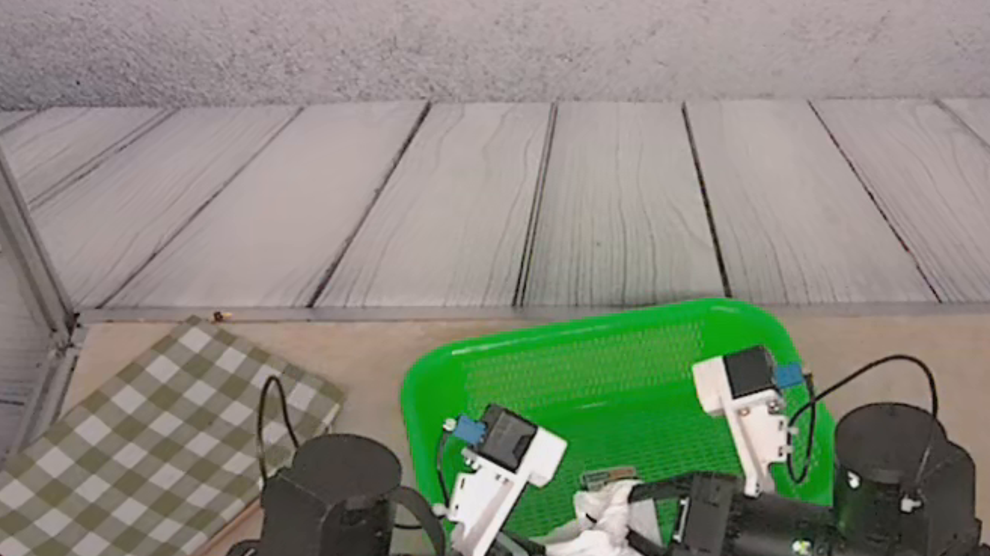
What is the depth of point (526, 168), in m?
1.136
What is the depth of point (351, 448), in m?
0.601
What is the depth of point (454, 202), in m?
1.167
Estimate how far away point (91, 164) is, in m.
1.131
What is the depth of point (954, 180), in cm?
115.2
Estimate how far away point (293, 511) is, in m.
0.558
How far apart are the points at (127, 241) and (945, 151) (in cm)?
84.7
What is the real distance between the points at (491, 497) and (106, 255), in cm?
73.8
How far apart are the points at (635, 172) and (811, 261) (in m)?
0.229
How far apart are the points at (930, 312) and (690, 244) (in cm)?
27.9
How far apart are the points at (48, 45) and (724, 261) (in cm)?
69.7
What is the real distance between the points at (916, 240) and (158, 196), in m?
0.794
